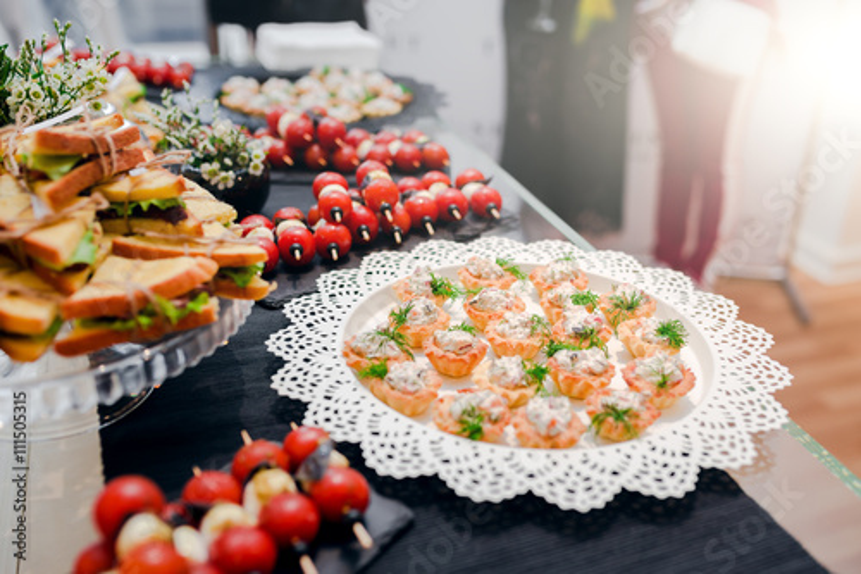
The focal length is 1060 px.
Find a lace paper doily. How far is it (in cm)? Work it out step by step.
Position in the image: (531, 466)
Edges: (267, 347), (784, 414)
Size in the image = √((784 - 267)² + (414 - 347)²) = 521 px
True size ≈ 33.9 cm
Distance = focal length · true size / size in the image = 1060 · 33.9 / 521 = 69.0 cm
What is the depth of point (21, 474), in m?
0.71
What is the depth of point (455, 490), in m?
0.65
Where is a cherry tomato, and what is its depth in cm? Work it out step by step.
Position in the image: (124, 502)
Edges: (95, 519), (155, 485)
Size in the image = √((155 - 95)² + (519 - 485)²) = 69 px
True size ≈ 3.8 cm
Distance = focal length · true size / size in the image = 1060 · 3.8 / 69 = 58.4 cm
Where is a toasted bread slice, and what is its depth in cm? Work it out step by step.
Position in the image: (114, 336)
Edges: (54, 349), (217, 314)
Size in the image = √((217 - 54)² + (349 - 314)²) = 167 px
True size ≈ 10.3 cm
Distance = focal length · true size / size in the image = 1060 · 10.3 / 167 = 65.4 cm
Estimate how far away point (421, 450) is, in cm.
66.1
